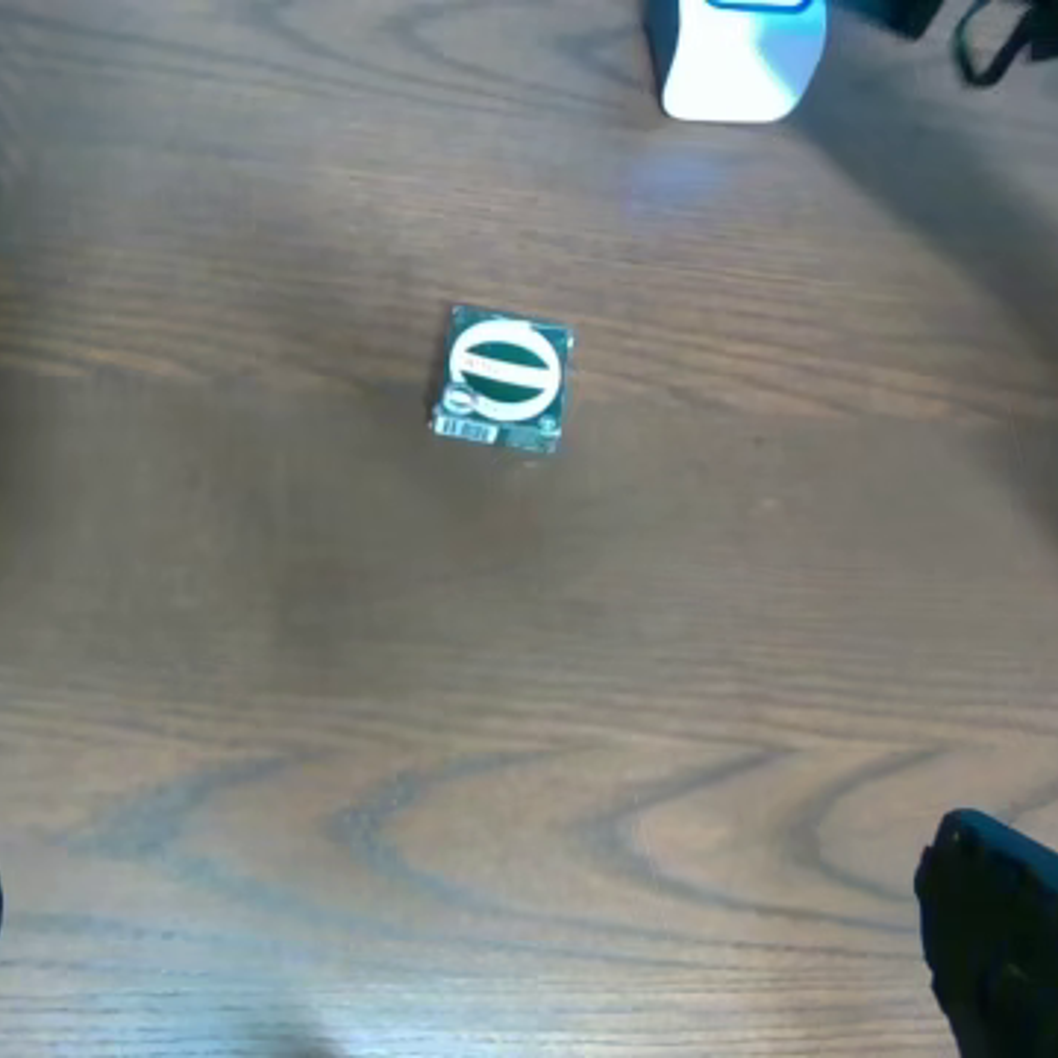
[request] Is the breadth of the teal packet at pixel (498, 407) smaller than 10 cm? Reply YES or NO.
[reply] YES
